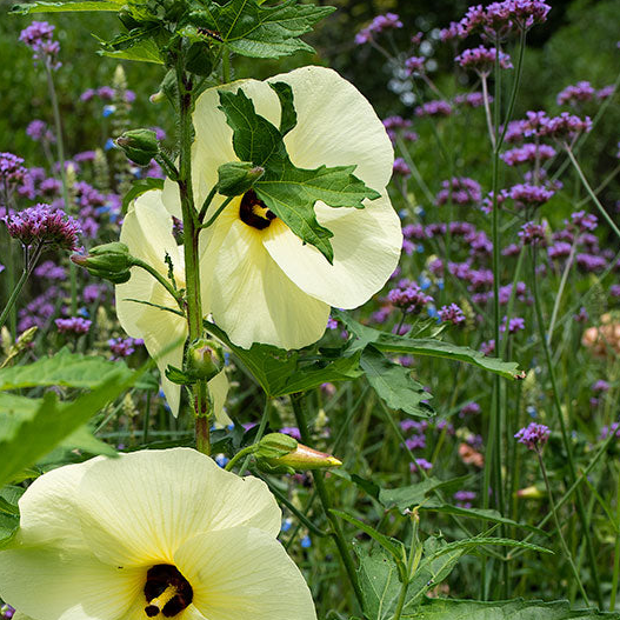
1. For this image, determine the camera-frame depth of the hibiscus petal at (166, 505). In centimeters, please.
65.2 centimeters
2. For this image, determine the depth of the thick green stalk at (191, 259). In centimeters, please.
71.7 centimeters
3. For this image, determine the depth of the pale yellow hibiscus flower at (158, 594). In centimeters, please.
68.2 centimeters
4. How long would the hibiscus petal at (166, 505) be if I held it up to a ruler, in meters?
0.086 meters
